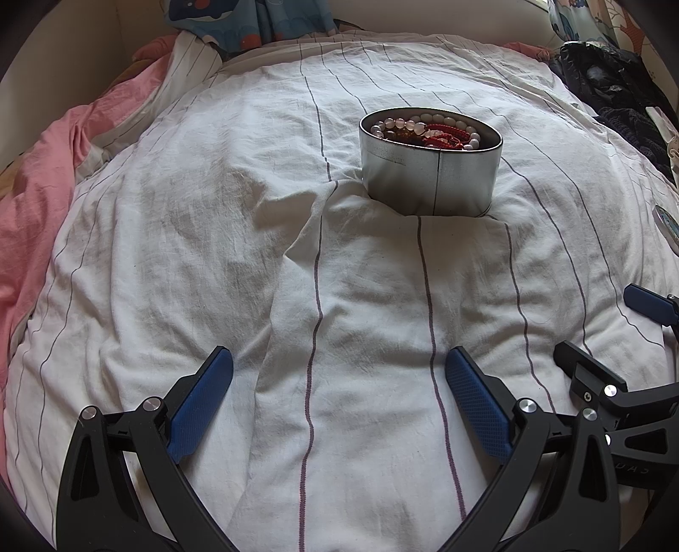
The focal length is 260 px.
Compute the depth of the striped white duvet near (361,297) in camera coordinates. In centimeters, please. 11.7
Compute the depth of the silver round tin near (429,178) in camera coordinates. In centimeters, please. 12.9
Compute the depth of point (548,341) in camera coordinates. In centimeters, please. 10.1
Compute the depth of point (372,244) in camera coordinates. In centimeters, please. 13.2
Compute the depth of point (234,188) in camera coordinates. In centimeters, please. 14.9
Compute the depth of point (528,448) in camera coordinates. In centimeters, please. 4.5
